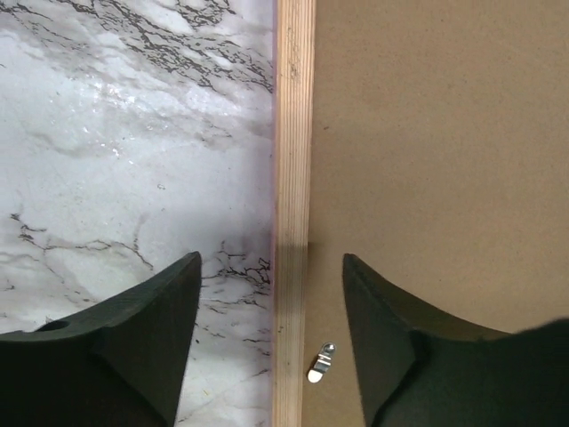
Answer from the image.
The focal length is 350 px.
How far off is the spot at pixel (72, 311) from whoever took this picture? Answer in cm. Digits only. 17.0
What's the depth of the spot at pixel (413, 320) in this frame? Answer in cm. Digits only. 7.8
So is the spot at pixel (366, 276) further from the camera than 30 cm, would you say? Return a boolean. false
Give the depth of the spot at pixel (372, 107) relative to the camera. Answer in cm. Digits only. 15.9
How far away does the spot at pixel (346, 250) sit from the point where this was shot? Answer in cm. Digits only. 17.2
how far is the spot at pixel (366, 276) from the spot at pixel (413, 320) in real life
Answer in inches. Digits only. 1.4
